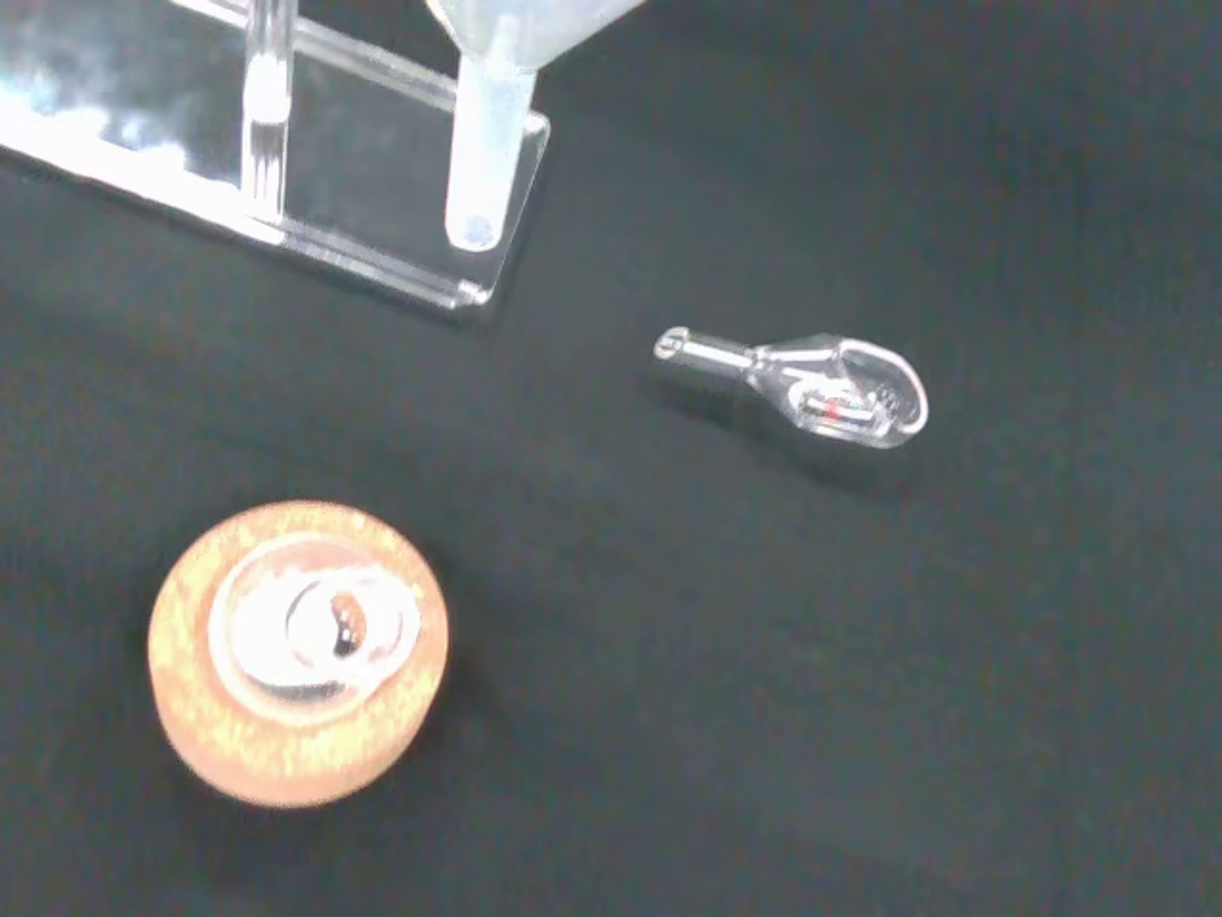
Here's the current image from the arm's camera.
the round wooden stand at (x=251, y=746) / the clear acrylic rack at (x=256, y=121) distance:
9.4 inches
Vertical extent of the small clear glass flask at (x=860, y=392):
0.9 inches
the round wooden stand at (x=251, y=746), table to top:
1.5 inches
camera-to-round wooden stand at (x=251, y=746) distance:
11.9 inches
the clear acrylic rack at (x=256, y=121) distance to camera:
17.0 inches
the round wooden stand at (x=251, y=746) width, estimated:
3.0 inches
